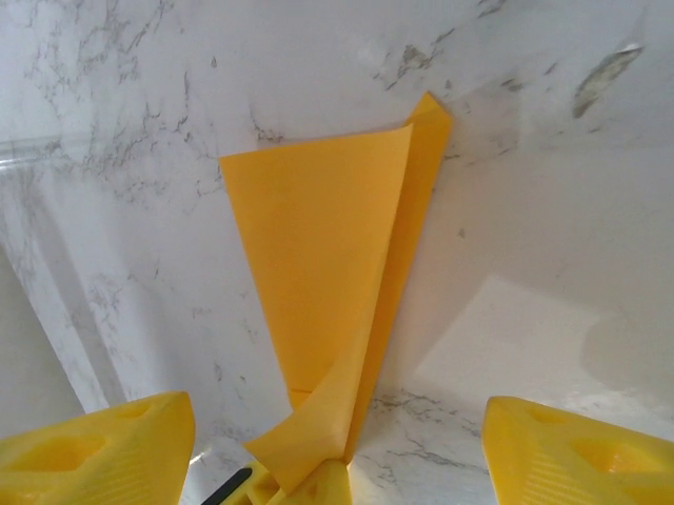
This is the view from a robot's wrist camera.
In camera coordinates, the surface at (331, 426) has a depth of 15.5 cm.
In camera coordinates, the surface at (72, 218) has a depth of 32.6 cm.
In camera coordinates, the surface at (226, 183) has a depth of 16.3 cm.
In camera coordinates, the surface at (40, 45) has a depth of 25.5 cm.
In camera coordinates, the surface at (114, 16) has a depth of 18.9 cm.
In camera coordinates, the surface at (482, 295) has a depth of 11.2 cm.
